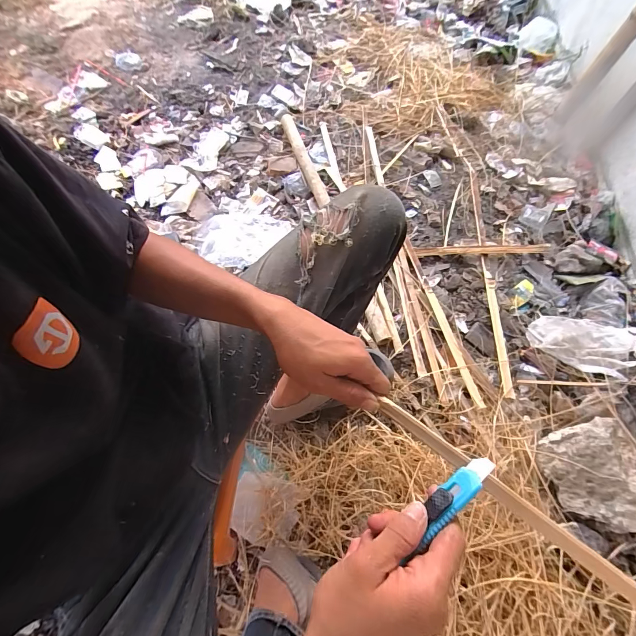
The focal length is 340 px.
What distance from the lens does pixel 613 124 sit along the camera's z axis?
120.5cm

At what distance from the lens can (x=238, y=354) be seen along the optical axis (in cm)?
49.1

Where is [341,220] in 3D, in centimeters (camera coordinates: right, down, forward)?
(3.3, -13.5, 46.8)

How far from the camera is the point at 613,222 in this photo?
1069 mm

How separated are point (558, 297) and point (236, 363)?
0.987m

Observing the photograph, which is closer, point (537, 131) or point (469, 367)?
point (469, 367)

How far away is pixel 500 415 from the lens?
31.34 inches

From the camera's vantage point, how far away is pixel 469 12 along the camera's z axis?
1.561 metres

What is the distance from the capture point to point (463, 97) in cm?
127.5

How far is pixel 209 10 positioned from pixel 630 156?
165.0 cm

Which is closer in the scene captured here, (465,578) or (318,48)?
(465,578)

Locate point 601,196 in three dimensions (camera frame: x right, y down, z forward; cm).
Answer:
(95.2, -40.7, 113.3)

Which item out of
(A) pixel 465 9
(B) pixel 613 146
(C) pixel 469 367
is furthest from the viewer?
(A) pixel 465 9

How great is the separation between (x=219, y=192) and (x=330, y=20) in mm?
1025

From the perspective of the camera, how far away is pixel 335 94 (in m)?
1.280

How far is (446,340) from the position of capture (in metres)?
0.861

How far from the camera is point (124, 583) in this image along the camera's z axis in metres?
0.366

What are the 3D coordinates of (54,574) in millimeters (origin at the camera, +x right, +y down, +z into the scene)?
(-217, 211, 278)

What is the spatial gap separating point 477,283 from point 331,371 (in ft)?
2.735

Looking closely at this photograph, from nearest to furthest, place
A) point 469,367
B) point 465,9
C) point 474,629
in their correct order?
point 474,629 → point 469,367 → point 465,9

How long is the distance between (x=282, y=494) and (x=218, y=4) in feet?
6.055

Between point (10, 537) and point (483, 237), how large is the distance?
3.871ft
